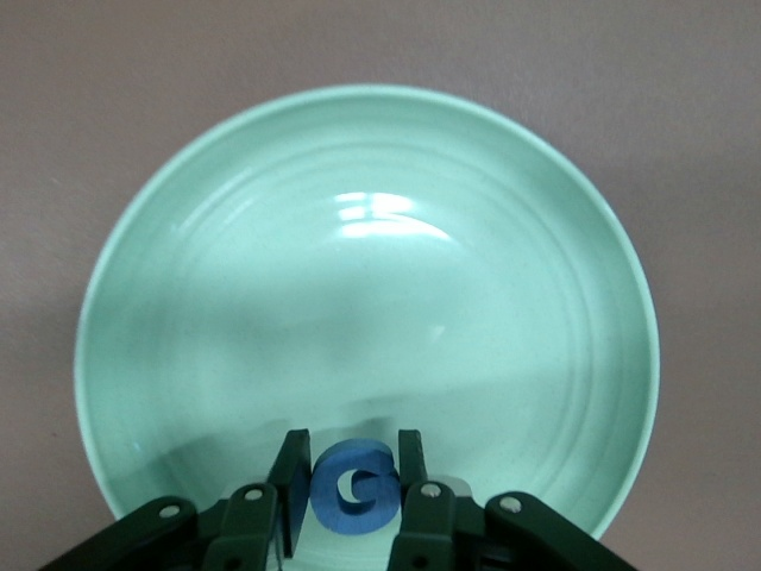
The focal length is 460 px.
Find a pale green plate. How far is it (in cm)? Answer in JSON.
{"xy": [365, 261], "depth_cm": 17.0}
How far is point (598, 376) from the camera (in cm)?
17.0
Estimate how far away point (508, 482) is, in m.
0.18
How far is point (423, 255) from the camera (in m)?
0.17
